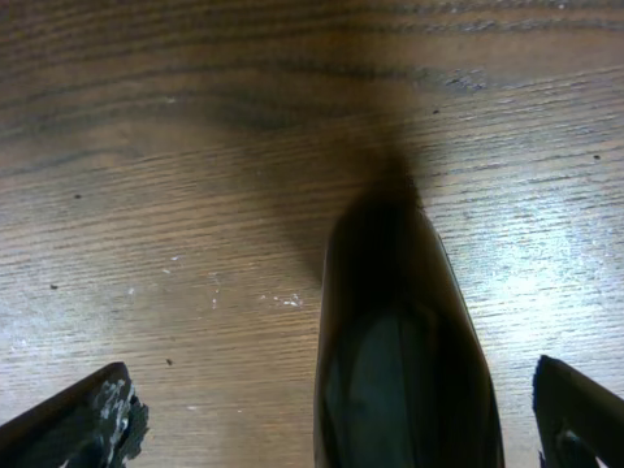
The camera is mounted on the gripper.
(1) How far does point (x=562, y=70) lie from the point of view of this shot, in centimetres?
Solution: 10.5 centimetres
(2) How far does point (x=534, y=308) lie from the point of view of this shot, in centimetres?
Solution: 14.1 centimetres
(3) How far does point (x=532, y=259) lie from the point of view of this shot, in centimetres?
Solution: 13.2 centimetres
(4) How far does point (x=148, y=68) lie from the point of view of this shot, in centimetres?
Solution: 11.2 centimetres
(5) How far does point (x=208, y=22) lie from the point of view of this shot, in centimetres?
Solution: 10.5 centimetres
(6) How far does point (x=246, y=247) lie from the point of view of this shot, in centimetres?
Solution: 13.7 centimetres
